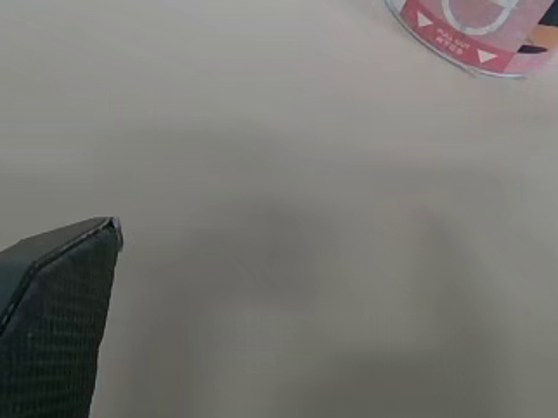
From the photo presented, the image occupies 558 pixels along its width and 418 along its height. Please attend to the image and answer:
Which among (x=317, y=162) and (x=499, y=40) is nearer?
(x=317, y=162)

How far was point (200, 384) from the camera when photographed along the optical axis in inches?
4.71

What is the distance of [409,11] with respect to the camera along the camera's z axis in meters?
0.20

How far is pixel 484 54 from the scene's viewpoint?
19.9 cm

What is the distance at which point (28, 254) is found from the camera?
8.3cm

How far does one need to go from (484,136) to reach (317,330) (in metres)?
0.08

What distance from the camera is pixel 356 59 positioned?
0.19 metres

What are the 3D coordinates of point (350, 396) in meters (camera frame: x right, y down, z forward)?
(0.013, 0.035, 0.128)

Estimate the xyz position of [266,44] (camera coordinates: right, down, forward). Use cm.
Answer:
(-0.4, -4.5, 18.4)

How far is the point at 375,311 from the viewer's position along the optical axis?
13.9 cm

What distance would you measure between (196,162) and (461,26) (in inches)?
3.71

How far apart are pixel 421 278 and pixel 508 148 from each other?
0.06 meters

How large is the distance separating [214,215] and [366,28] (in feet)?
0.30

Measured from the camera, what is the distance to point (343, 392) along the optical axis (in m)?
0.13

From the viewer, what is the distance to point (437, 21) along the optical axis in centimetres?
19.8

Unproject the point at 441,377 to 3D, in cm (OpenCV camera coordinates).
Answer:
(3.2, 3.3, 13.4)

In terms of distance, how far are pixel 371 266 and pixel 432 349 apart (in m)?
0.02

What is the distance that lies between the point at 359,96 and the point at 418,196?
36 millimetres

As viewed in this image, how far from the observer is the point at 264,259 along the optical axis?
0.14 meters
